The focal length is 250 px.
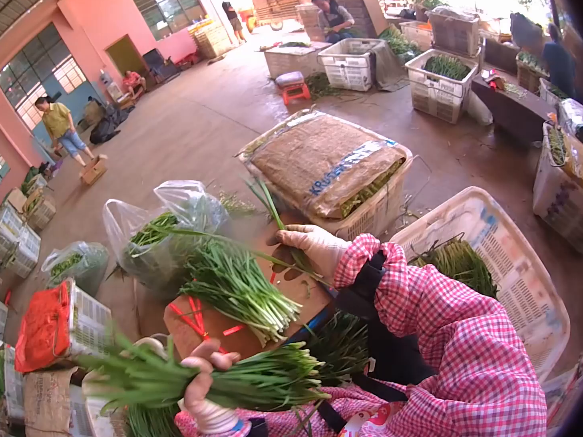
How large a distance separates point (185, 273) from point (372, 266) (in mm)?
801

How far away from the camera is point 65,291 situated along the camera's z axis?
2.677 feet

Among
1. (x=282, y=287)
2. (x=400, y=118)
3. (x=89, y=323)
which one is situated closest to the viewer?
(x=282, y=287)

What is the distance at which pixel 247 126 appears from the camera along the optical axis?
202.9 cm

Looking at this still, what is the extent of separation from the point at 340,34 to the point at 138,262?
3067mm

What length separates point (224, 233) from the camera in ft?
3.466

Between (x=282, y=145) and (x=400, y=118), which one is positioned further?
(x=400, y=118)

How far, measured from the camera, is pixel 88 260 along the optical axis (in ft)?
3.781

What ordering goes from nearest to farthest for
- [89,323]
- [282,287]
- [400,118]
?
[282,287]
[89,323]
[400,118]

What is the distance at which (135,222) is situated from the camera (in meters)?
1.065

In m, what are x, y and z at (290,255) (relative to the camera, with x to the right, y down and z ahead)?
(-0.002, 0.063, 0.414)

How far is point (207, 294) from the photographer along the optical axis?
0.754 m

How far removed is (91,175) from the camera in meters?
2.369

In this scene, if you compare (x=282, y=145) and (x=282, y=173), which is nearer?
(x=282, y=173)

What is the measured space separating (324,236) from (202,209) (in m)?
0.694

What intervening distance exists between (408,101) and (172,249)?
210.2 centimetres

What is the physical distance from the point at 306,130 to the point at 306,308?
27.18 inches

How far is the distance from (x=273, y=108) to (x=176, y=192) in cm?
157.5

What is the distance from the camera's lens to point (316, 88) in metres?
2.113

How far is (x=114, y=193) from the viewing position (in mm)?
2087

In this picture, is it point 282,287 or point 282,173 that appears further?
point 282,173

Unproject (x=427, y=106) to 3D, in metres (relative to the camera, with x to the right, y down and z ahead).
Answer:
(1.062, -0.813, 1.514)

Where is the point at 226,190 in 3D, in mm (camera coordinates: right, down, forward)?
(-427, -188, 1574)
